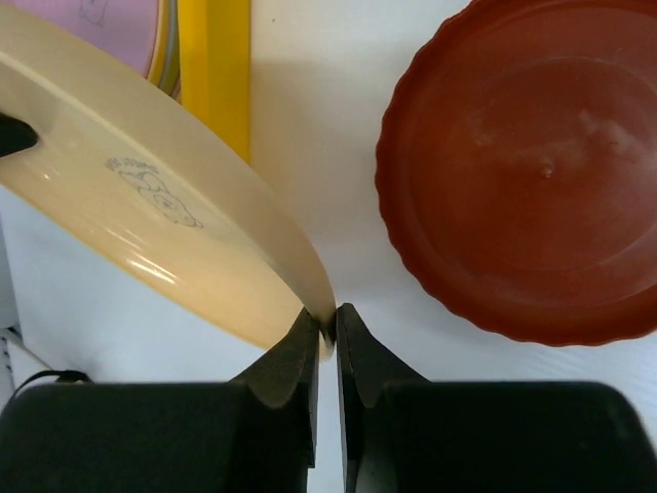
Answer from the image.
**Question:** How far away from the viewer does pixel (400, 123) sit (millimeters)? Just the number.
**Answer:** 228

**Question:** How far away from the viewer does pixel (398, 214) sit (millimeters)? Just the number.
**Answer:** 241

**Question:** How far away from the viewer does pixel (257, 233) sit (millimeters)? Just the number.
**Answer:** 100

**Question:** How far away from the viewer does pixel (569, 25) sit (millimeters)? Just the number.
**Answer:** 182

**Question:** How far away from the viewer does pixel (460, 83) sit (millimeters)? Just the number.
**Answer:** 212

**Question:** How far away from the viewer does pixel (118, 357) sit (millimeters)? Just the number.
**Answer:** 495

